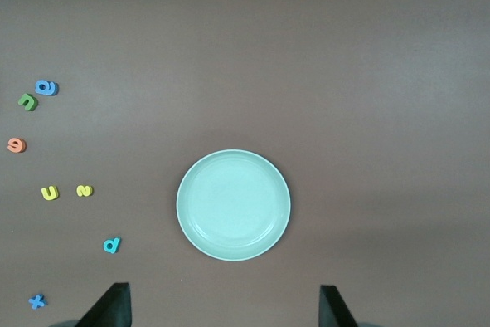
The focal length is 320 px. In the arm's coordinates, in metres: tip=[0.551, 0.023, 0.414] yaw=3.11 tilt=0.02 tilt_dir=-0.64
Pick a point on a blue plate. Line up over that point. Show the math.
Blue plate: pixel (233, 195)
Where the gripper would land: (244, 185)
Gap right in the picture ~ -0.020 m
Gap up in the picture ~ -0.018 m
Picture right, in the arm's axes = (cos(yaw), sin(yaw)) = (cos(3.11), sin(3.11)) = (-1.000, 0.032)
Picture up, in the arm's axes = (-sin(yaw), cos(yaw)) = (-0.032, -1.000)
Move = gap right * picture right + gap up * picture up = -0.020 * (-1.000, 0.032) + (-0.018) * (-0.032, -1.000) = (0.021, 0.017) m
Goal = tip + move = (0.551, 0.023) + (0.021, 0.017) = (0.572, 0.040) m
Distance to move = sqrt(0.021**2 + 0.017**2) = 0.027 m
Lined up already (within 0.02 m)? 0.027 >= 0.02, so no
